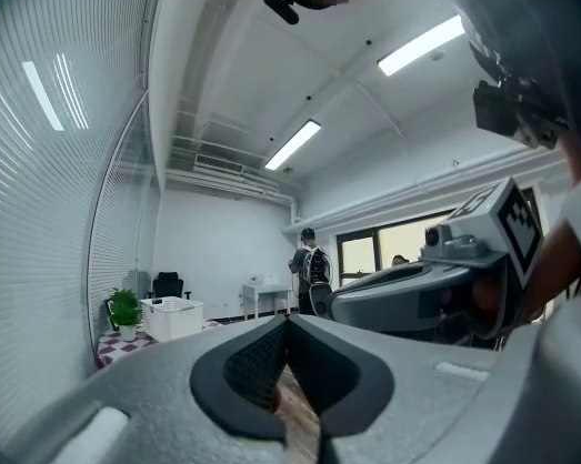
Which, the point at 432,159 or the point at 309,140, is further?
the point at 309,140

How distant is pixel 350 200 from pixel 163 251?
360.9 cm

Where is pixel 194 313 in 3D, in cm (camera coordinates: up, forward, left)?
(-46.5, 82.1, 54.3)

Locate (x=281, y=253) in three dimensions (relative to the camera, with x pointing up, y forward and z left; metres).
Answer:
(-0.535, 4.098, 0.221)

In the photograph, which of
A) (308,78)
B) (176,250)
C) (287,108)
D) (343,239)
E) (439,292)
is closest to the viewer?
(439,292)

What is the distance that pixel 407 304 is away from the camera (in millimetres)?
92

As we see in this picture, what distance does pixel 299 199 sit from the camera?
4.318 meters

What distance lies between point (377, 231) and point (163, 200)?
413.9cm

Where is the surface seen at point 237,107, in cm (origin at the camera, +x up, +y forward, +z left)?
(191.6, 215.8, 80.8)

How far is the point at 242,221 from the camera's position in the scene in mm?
3673

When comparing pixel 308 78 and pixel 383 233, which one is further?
pixel 383 233

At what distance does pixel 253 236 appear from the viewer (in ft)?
12.310

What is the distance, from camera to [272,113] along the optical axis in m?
2.349

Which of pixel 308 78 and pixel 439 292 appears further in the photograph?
pixel 308 78

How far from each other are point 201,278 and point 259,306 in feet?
4.610

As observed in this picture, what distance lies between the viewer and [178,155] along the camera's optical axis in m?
2.706

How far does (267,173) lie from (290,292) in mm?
2661

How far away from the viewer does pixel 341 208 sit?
2787 mm

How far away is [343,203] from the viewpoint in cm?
320.0

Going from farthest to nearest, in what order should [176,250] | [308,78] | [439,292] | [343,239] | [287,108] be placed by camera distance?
[343,239] → [176,250] → [287,108] → [308,78] → [439,292]

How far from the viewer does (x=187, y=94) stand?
1839 millimetres

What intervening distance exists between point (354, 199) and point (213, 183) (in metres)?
2.726

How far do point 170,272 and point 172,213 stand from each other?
43.87 inches
